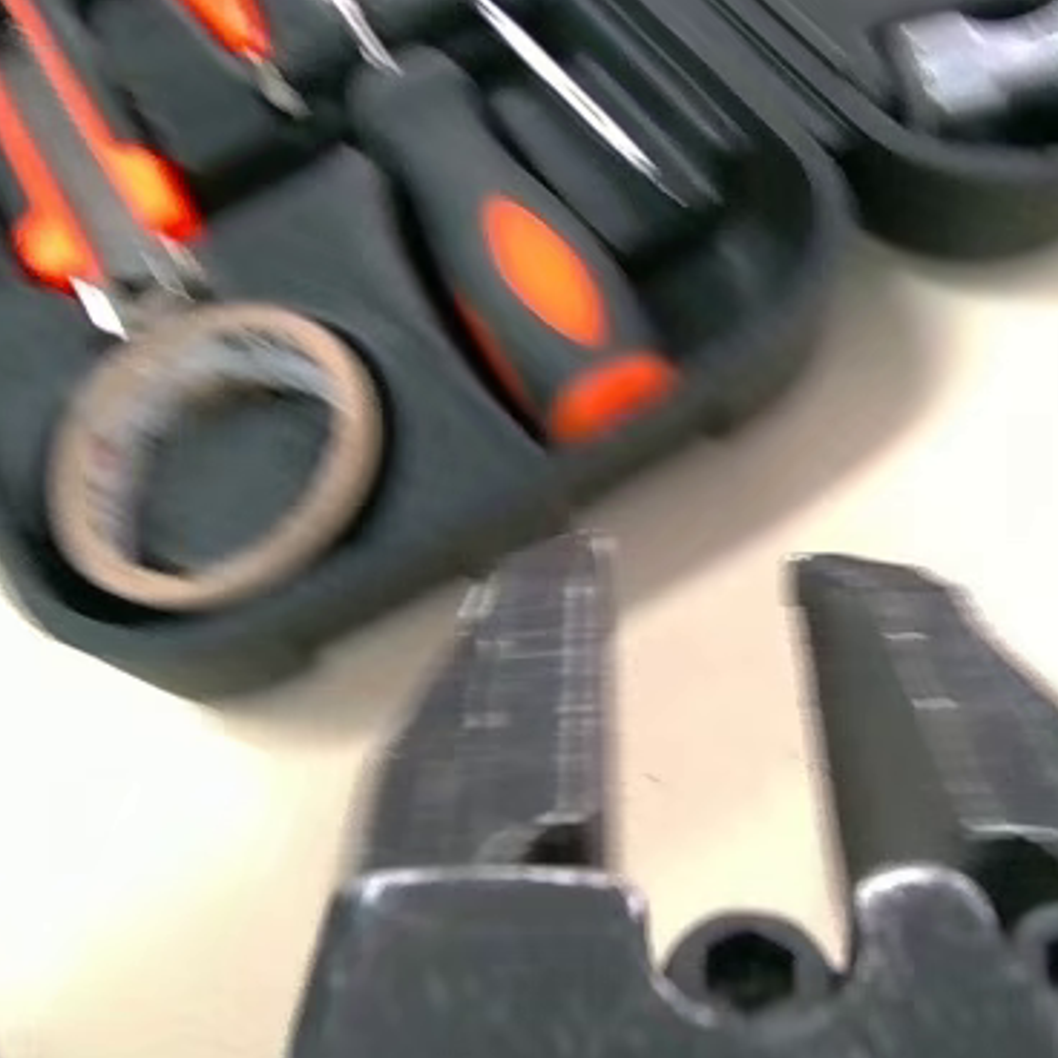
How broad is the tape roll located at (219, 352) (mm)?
Around 52 millimeters.
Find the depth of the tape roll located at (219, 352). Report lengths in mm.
Around 182 millimeters.
